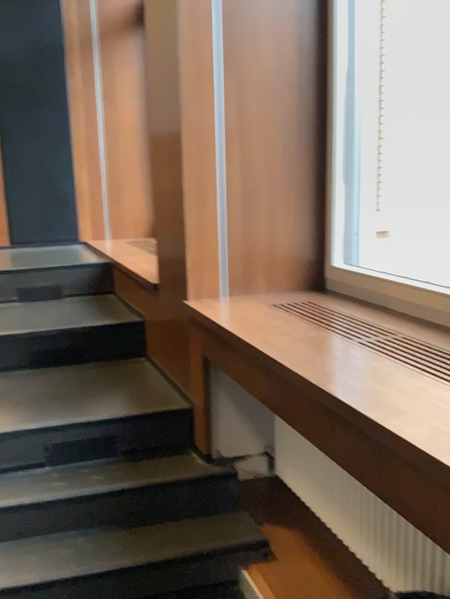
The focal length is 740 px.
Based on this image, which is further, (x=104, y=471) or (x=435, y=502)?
(x=104, y=471)

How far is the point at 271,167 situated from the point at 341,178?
1.00 feet

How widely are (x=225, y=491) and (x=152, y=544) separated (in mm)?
420

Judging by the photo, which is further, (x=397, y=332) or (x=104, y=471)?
(x=104, y=471)

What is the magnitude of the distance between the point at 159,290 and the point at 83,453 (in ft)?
3.72

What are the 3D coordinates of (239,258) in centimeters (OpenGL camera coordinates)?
(6, 17, -317)

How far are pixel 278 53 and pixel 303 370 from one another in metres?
1.54

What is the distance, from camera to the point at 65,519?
2.78m

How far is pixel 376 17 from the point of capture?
3136 mm

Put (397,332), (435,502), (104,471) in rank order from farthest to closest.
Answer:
(104,471) > (397,332) > (435,502)

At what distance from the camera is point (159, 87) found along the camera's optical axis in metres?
3.61

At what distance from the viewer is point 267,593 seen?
2.53 meters

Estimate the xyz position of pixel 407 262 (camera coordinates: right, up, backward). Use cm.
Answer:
(81, 16, -334)

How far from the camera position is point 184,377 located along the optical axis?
341 centimetres

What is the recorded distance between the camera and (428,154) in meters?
3.24

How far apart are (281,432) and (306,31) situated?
1.68 metres

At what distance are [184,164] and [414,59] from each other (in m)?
1.05

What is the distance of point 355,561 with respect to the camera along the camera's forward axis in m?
2.59

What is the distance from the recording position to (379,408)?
1.71m

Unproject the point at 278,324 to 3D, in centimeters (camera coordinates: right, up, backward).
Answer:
(19, -9, -261)

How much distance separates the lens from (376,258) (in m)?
3.31

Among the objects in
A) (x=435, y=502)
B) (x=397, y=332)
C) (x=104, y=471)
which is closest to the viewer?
(x=435, y=502)
